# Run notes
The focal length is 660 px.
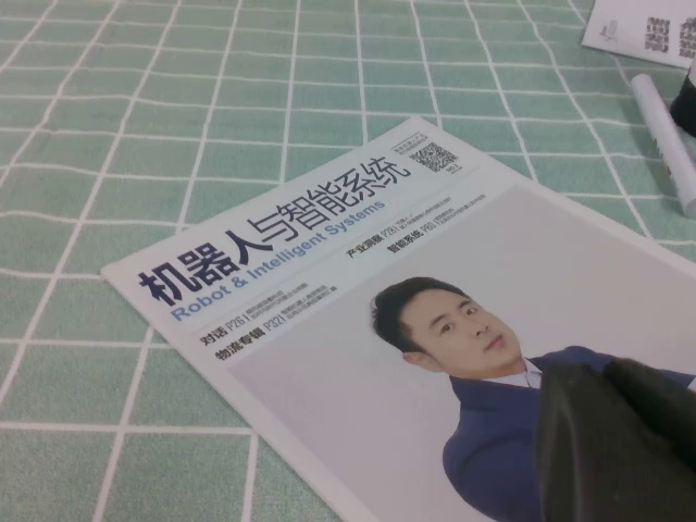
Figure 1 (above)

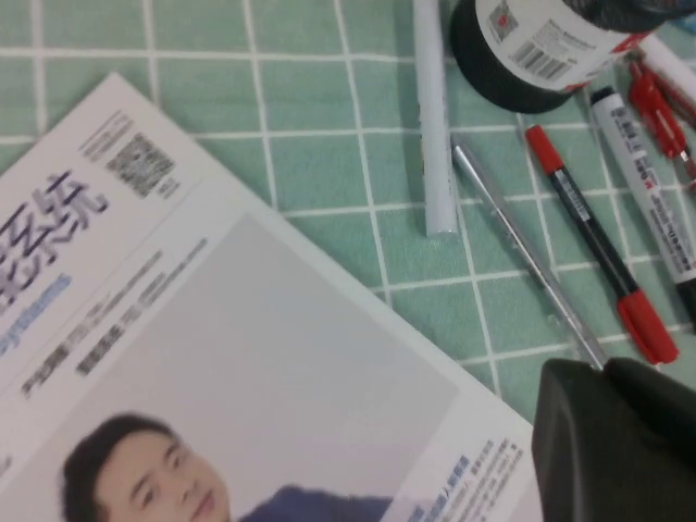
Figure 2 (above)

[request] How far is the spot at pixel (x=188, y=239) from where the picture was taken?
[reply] 28.0 cm.
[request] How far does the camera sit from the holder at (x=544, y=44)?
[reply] 29.5 cm.
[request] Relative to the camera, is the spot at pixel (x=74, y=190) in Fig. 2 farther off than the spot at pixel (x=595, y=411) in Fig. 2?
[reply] Yep.
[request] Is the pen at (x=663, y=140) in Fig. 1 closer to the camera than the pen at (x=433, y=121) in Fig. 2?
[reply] Nope.
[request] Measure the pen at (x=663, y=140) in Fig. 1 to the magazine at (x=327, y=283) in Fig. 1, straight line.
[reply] 22.6 cm.
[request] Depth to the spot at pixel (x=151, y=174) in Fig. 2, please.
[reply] 28.3 cm.
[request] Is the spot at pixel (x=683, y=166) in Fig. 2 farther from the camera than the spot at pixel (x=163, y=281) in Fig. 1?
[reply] Yep.
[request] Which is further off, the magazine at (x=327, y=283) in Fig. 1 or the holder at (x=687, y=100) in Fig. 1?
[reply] The holder.
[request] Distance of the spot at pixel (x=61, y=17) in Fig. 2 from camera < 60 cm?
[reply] Yep.
